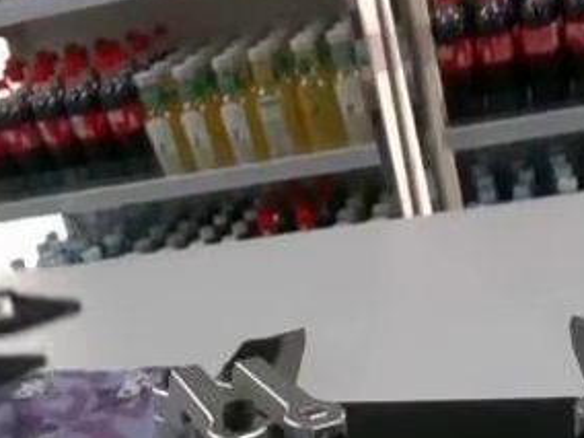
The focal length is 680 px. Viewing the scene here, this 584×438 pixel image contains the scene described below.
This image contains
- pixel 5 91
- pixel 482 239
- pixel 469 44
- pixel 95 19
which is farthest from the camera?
pixel 95 19

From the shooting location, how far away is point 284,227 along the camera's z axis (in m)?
1.32

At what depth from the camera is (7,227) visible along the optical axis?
2321 mm

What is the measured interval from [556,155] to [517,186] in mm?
115

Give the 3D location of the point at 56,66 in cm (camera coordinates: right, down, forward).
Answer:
(-46.0, -30.6, 146.1)

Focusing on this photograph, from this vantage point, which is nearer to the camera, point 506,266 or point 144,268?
point 506,266

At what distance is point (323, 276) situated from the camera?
23.51 inches

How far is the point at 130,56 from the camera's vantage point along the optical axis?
1357mm

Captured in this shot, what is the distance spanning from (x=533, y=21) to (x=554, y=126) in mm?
174

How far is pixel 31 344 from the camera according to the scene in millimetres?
638

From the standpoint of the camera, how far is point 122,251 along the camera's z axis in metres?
1.48

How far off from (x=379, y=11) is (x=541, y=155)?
497mm

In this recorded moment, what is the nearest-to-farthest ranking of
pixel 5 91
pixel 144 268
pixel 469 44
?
pixel 144 268 → pixel 469 44 → pixel 5 91

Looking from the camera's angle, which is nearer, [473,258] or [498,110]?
[473,258]

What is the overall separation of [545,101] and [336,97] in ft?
1.18

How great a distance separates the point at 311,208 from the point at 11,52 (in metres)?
0.88

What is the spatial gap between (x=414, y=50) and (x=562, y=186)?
0.34 metres

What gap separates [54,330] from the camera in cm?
65.2

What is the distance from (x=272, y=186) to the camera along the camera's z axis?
1441 millimetres

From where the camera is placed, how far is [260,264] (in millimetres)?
658

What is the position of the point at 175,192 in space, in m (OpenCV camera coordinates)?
(-0.206, -0.050, 1.317)

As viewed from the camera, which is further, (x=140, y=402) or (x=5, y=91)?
(x=5, y=91)

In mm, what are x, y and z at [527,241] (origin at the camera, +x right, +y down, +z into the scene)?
(195, 19, 545)
